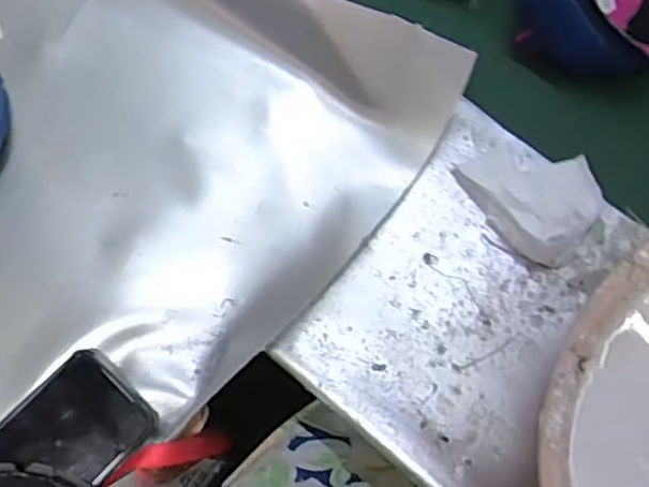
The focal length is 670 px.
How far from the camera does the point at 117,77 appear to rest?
0.569 m

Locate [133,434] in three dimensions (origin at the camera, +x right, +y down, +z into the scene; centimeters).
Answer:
(-12.9, 12.9, 45.1)

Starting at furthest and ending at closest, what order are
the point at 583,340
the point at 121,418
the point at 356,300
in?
1. the point at 356,300
2. the point at 121,418
3. the point at 583,340

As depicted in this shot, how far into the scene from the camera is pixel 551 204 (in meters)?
0.495

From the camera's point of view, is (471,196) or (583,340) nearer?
(583,340)

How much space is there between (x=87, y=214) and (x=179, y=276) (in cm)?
9.1

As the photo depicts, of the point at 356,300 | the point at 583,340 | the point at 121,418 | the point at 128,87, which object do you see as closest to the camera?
the point at 583,340

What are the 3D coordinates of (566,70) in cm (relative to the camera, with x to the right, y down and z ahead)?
(19.7, -14.1, 54.5)

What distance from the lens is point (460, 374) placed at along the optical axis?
480 millimetres

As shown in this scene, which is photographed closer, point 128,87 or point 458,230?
point 458,230

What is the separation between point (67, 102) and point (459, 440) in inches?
16.24

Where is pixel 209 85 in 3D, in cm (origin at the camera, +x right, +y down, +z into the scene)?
(-9.6, -13.2, 56.0)

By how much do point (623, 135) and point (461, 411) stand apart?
0.255 m

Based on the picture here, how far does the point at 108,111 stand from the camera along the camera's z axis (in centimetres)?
55.8

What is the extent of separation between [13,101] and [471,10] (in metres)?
0.404

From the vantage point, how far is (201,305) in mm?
503

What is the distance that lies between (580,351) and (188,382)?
0.265 m

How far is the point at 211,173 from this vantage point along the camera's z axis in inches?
20.94

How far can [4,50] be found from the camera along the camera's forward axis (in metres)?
0.585

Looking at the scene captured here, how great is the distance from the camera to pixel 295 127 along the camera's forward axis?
0.537 meters

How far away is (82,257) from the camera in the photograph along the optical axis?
0.513 meters

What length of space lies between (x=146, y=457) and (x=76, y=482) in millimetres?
65

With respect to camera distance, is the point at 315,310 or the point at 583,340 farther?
the point at 315,310
